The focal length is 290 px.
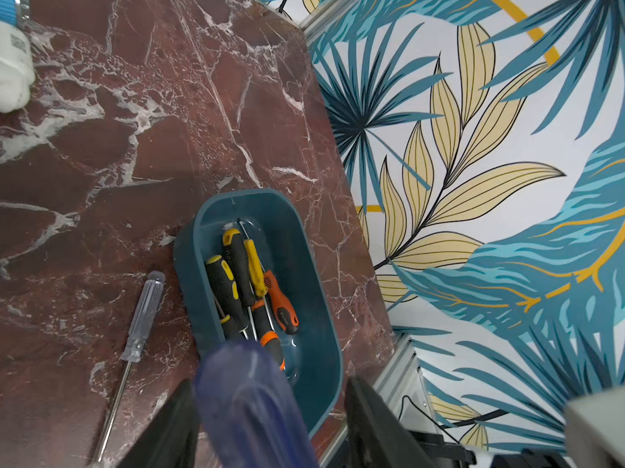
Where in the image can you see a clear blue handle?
(252, 415)

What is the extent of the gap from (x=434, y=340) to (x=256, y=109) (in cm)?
59.5

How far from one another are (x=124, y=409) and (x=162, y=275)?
0.350 ft

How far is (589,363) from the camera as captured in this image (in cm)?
56.5

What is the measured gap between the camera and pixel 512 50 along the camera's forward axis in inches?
21.40

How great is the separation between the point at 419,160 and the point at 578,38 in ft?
0.895

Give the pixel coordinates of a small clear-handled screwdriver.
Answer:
(140,317)

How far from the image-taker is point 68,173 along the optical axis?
22.4 centimetres

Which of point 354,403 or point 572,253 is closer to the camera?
point 354,403

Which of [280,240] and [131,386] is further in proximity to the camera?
[280,240]

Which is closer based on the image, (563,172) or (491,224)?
(563,172)

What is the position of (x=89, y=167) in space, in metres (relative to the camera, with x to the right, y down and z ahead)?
(-0.205, -0.058, 0.240)

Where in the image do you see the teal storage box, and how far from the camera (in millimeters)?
(325, 326), 379 millimeters

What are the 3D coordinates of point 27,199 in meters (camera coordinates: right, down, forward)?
(-0.224, -0.025, 0.198)

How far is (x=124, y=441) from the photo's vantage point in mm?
219

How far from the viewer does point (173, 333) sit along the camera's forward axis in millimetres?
271

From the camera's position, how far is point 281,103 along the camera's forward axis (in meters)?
0.527

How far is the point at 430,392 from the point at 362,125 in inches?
23.72

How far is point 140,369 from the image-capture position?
24.0cm

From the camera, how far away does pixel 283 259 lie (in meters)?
0.392
